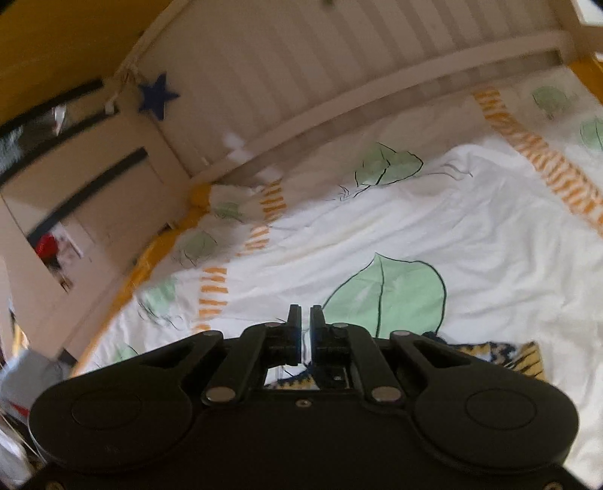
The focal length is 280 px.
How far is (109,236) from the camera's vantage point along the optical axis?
3.130 ft

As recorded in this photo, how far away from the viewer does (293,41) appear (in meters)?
0.849

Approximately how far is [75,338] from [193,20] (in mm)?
1352

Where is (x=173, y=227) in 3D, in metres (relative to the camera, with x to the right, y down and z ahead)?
(-0.598, -0.090, 1.180)

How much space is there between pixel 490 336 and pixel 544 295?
3.68 inches

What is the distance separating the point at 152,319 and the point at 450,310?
2.527ft

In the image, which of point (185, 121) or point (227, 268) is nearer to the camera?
point (227, 268)

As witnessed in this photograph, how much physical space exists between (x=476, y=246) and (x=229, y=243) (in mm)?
729

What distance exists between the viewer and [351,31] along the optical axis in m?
0.776

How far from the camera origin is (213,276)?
27.46 inches

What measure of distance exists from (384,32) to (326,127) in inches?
17.66

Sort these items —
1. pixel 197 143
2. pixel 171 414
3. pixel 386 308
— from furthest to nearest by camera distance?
1. pixel 197 143
2. pixel 386 308
3. pixel 171 414

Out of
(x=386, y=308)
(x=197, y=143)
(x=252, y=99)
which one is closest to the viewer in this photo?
(x=386, y=308)

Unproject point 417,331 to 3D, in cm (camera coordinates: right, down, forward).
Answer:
(14.9, 11.2, 34.1)

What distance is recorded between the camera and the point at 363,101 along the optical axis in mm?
898

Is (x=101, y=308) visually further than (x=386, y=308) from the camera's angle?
Yes

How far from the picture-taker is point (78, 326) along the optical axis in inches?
29.30

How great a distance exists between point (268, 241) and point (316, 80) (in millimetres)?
668

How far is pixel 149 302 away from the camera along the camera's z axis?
0.772 m

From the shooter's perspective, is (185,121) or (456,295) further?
(185,121)

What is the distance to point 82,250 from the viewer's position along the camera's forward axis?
846mm

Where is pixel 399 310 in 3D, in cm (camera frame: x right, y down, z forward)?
(13.7, 9.1, 38.5)

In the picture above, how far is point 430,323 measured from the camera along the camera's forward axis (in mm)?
336
